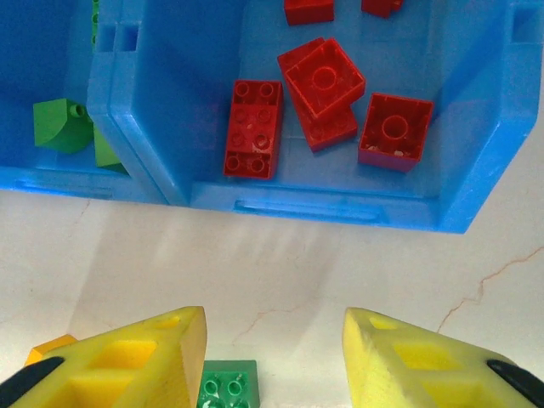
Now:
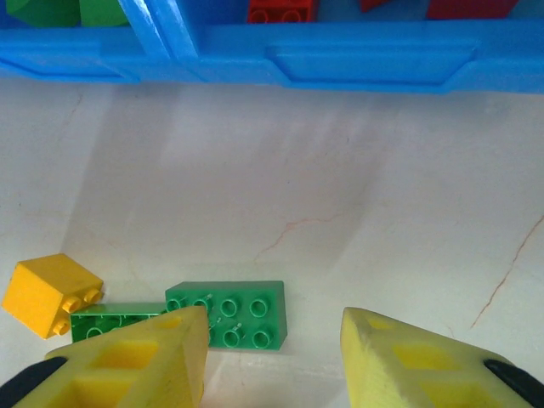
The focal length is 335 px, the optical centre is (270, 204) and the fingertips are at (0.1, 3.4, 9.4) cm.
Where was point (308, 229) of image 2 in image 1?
[275, 317]
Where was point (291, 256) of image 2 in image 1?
[262, 339]
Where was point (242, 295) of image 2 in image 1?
[222, 375]
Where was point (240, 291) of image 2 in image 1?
[221, 372]
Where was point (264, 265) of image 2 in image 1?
[240, 347]
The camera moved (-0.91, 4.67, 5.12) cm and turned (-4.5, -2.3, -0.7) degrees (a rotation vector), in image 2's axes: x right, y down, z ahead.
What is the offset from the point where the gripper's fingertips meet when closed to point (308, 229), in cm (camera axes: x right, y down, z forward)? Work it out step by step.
Same point in image 1: (275, 317)
Lens distortion: small
Corrected for the turn = (275, 317) rotated by (4.5, 2.3, 0.7) degrees = (287, 289)
Disparity in y = 289 - 229 = 60 px
Pixels from centre = 289 - 204 = 85 px
Depth = (focal length * move down - pixels from centre * move ahead) / disparity = (335 * 4.67 - 85 * 5.12) / 60 = (1564.45 - 435.2) / 60 = 1129.25 / 60 = 18.8 cm
Right of the camera = (x - centre x) * depth / focal length = (308 - 270) * 18.8 / 335 = 2.1 cm
Down from the camera = (y - centre y) * depth / focal length = (229 - 204) * 18.8 / 335 = 1.4 cm
Offset = (right, down, depth) - fingertips = (2.1, 1.4, 18.8) - (0.1, 3.4, 9.4) = (2.0, -2.0, 9.4) cm
Is that point where the fingertips would close? no
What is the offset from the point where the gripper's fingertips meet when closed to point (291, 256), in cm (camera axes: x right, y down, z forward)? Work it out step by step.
Same point in image 1: (262, 339)
Lens distortion: small
Corrected for the turn = (262, 339) rotated by (4.5, 2.3, 0.7) degrees = (274, 309)
Disparity in y = 309 - 256 = 53 px
Pixels from centre = 309 - 204 = 105 px
Depth = (focal length * move down - pixels from centre * move ahead) / disparity = (335 * 4.67 - 105 * 5.12) / 53 = (1564.45 - 537.6) / 53 = 1026.85 / 53 = 19.4 cm
Right of the camera = (x - centre x) * depth / focal length = (291 - 270) * 19.4 / 335 = 1.2 cm
Down from the camera = (y - centre y) * depth / focal length = (256 - 204) * 19.4 / 335 = 3.0 cm
Offset = (right, down, depth) - fingertips = (1.2, 3.0, 19.4) - (0.1, 3.4, 9.4) = (1.1, -0.4, 10.0) cm
Is that point where the fingertips would close? no
